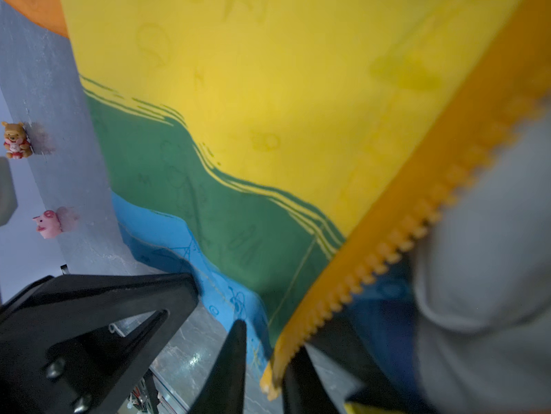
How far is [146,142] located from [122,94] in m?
0.018

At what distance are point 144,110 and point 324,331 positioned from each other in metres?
0.104

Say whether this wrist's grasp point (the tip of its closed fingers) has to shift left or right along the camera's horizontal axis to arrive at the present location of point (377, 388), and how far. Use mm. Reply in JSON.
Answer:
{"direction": "right", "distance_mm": 42}

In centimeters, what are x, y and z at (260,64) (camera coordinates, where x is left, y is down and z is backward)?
(0.3, -3.1, -5.2)

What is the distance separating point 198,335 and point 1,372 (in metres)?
0.096

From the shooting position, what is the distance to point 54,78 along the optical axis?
0.625ft

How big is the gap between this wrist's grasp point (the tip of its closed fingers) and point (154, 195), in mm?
75

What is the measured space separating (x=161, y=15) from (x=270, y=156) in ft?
0.156

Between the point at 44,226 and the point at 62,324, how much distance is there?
398 mm

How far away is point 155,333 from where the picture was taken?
119 mm

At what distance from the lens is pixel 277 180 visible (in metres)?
0.064

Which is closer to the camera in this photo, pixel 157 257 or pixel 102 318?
pixel 102 318

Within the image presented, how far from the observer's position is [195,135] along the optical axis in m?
0.075

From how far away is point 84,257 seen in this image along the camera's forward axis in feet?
1.094

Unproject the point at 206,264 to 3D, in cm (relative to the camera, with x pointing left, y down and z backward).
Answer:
(3.3, 2.5, -10.9)

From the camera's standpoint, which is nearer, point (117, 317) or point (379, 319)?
point (379, 319)

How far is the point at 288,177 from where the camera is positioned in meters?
0.062

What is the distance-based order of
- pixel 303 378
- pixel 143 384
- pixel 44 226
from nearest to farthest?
1. pixel 303 378
2. pixel 143 384
3. pixel 44 226

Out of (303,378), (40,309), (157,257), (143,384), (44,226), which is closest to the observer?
(303,378)

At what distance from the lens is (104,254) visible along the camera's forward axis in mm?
256

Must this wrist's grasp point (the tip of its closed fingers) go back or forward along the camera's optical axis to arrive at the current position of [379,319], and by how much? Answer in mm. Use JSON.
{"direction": "back", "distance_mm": 27}

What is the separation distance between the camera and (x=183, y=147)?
0.084 m

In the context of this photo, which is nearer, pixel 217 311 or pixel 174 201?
pixel 174 201

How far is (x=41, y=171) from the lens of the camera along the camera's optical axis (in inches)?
13.83

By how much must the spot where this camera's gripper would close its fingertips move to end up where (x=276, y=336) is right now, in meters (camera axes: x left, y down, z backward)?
(-0.007, 0.000, 0.002)

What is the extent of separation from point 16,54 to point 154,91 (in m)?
0.334

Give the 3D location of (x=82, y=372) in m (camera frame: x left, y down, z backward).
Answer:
(0.091, 0.073, -0.105)
